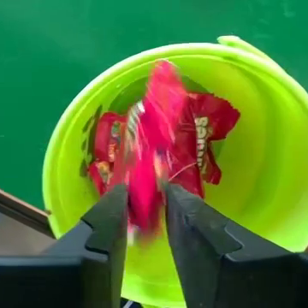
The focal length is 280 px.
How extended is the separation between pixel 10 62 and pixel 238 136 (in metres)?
0.194

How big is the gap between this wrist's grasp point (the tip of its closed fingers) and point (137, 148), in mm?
22

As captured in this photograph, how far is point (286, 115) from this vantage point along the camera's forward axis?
6.07 inches

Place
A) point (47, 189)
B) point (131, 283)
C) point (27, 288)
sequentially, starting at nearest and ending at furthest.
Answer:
point (27, 288) < point (47, 189) < point (131, 283)

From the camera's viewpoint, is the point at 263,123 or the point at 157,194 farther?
the point at 263,123

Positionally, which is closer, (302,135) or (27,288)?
(27,288)

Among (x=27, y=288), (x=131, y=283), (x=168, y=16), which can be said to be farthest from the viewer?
(x=168, y=16)

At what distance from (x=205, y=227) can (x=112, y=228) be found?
0.024 metres

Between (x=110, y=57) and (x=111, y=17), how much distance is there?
0.099 ft

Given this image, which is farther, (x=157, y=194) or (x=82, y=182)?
(x=82, y=182)

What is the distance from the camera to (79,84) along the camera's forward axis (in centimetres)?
23.1

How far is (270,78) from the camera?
12.9 cm

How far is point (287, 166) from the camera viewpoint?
171mm

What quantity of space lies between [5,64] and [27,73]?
20 millimetres

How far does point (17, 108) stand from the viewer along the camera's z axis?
235mm

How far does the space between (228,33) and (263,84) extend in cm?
10.1

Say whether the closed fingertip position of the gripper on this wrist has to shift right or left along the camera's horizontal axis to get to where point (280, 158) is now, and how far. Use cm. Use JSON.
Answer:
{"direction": "right", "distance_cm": 7.7}

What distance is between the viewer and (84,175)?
0.575ft

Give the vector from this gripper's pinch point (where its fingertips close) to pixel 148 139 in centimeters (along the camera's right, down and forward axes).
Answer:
(-0.2, -2.4, 0.5)

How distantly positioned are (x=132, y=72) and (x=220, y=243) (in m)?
0.088

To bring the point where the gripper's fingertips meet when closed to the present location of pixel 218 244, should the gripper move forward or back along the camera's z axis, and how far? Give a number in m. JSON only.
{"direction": "back", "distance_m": 0.044}

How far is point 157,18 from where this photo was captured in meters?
0.218

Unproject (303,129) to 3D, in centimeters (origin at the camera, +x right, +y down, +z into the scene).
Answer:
(7.4, -1.3, 14.6)

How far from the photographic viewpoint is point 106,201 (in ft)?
0.283

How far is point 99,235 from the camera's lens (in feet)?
0.216

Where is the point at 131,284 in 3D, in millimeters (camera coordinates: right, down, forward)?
(-14, 77, 165)

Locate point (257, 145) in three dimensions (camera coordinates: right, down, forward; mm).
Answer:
(70, -6, 199)
